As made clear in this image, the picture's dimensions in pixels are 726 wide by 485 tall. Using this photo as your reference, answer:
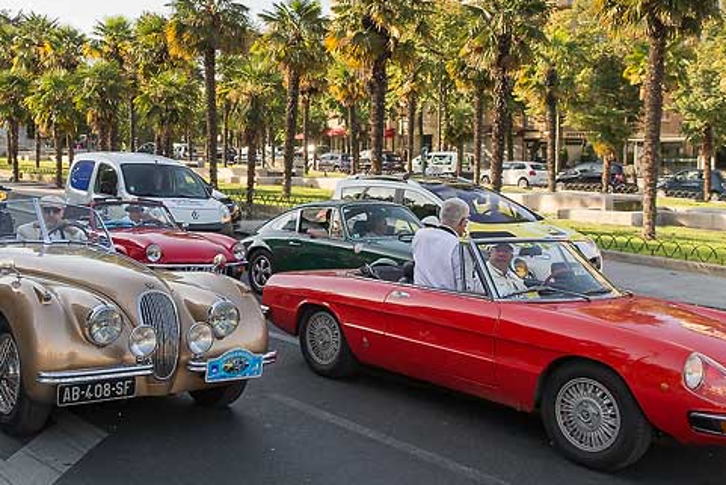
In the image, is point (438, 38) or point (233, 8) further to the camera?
point (438, 38)

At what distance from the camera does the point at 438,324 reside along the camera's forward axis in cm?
650

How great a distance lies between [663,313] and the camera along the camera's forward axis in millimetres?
6104

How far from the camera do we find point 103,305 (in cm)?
536

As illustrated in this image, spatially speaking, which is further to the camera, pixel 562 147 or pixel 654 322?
pixel 562 147

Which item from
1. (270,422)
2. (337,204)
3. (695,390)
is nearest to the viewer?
(695,390)

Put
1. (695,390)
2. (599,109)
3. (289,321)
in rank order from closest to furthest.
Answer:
(695,390) < (289,321) < (599,109)

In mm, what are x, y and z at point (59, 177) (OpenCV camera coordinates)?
(-15436, -3290, 41496)

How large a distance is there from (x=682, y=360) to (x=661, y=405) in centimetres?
29

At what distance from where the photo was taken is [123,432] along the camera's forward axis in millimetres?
5758

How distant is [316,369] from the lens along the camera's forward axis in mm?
7645

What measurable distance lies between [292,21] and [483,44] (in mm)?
7203

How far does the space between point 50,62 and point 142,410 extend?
41.4 m

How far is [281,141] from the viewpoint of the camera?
2605 inches

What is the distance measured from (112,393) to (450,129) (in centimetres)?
5061

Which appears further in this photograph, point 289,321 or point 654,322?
point 289,321

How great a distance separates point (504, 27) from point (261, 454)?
21.9 metres

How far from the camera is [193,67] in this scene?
1564 inches

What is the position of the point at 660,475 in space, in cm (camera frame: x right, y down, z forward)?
(184, 144, 553)

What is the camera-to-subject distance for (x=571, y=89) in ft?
130

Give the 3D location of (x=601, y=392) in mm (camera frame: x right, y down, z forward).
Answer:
(1489, 933, 5504)

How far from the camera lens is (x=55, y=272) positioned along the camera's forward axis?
590 cm

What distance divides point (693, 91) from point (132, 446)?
4387 centimetres
